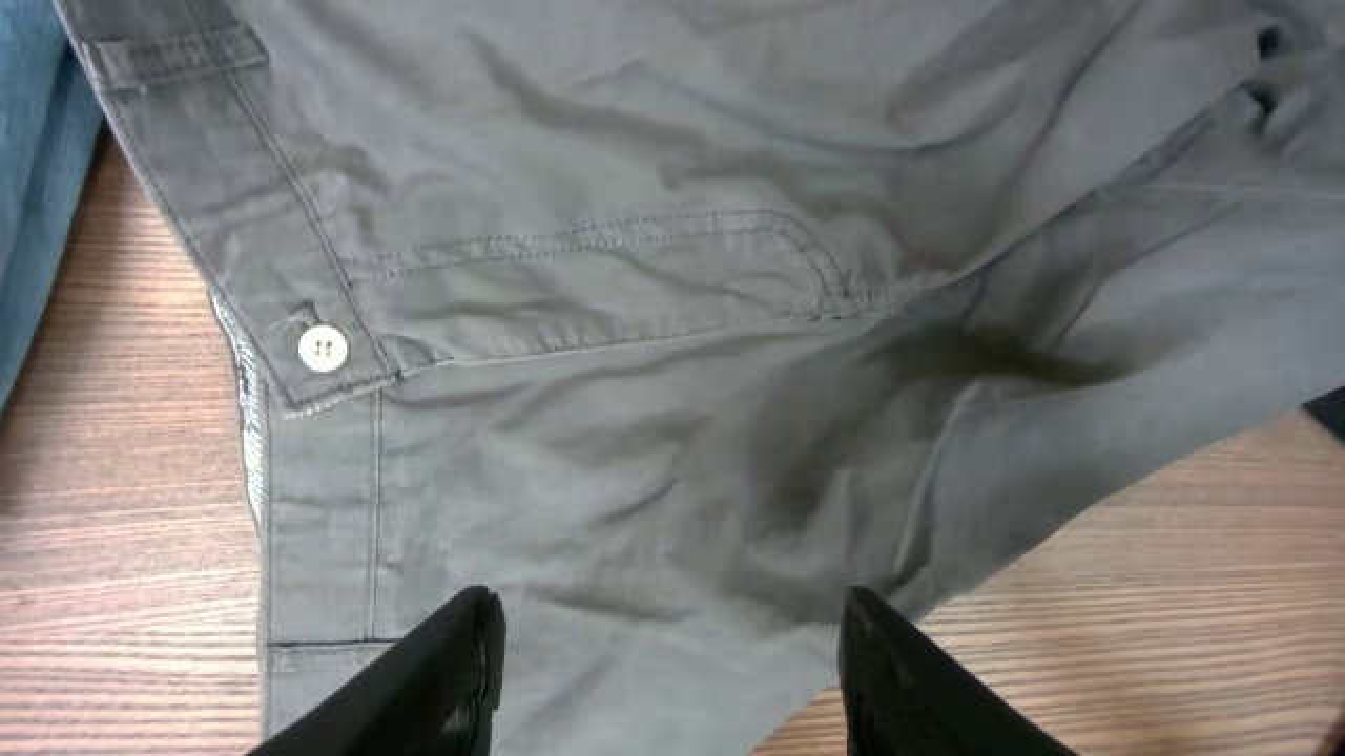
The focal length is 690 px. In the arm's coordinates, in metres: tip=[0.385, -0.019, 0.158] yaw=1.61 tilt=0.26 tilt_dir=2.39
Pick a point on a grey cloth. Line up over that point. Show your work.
Grey cloth: at (801, 280)
Where the gripper would land: (587, 344)
Gap right in the image ≈ 0.083 m
Gap up in the image ≈ 0.024 m
Image right, in the arm's axes = (cos(yaw), sin(yaw)) = (cos(1.61), sin(1.61)) = (-0.039, 0.999)
Image up, in the arm's axes = (-sin(yaw), cos(yaw)) = (-0.999, -0.039)
Move = gap right · image right + gap up · image up = 0.083 · (-0.039, 0.999) + 0.024 · (-0.999, -0.039) = (-0.027, 0.082) m
New position = tip + move = (0.385, -0.019) + (-0.027, 0.082) = (0.358, 0.063) m
Length of the move = √((-0.027)² + 0.082²) = 0.086 m
Lined up already (within 0.02 m)? 0.086 ≥ 0.02, so no
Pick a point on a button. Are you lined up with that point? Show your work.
Button: at (324, 347)
Where the gripper would land: (587, 344)
Gap right in the image ≈ -0.091 m
Gap up in the image ≈ 0.005 m
Image right, in the arm's axes = (cos(yaw), sin(yaw)) = (cos(1.61), sin(1.61)) = (-0.039, 0.999)
Image up, in the arm's axes = (-sin(yaw), cos(yaw)) = (-0.999, -0.039)
Move = gap right · image right + gap up · image up = -0.091 · (-0.039, 0.999) + 0.005 · (-0.999, -0.039) = (-0.001, -0.091) m
New position = tip + move = (0.385, -0.019) + (-0.001, -0.091) = (0.384, -0.110) m
Length of the move = √((-0.001)² + (-0.091)²) = 0.091 m
Lined up (within 0.02 m)? 0.091 ≥ 0.02, so no
